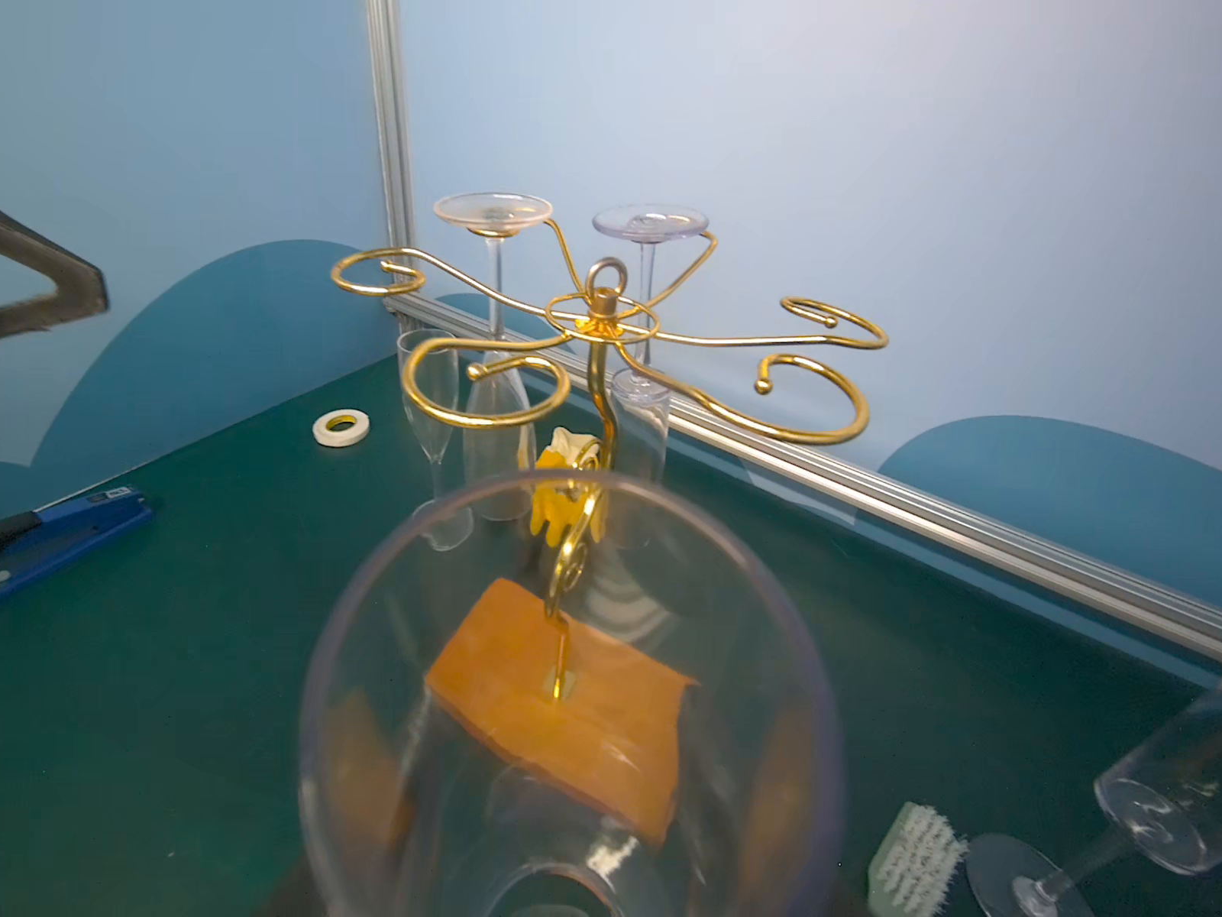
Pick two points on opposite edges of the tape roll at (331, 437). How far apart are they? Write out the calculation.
Real size ≈ 7.7 cm
Opposite edges: (312, 428), (369, 428)
Apparent size = 369 - 312 = 57 px
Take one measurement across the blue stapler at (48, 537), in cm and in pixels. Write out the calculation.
Real size ≈ 5.7 cm
Opposite edges: (37, 511), (61, 567)
Apparent size = sqrt((61 - 37)^2 + (567 - 511)^2) = 61 px
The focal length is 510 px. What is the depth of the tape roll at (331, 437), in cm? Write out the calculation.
Distance from the camera = focal length * real size / apparent size = 510 * 7.7 / 57 = 68.9 cm
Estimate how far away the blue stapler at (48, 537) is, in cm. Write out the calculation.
Distance from the camera = focal length * real size / apparent size = 510 * 5.7 / 61 = 47.7 cm
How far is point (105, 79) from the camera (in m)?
0.55
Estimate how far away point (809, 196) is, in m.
0.52
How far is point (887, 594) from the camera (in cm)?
53.5
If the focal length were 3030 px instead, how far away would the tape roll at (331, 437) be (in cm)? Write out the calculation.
Distance from the camera = focal length * real size / apparent size = 3030 * 7.7 / 57 = 409.3 cm
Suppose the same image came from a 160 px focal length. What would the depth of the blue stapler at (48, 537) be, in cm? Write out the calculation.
Distance from the camera = focal length * real size / apparent size = 160 * 5.7 / 61 = 15.0 cm
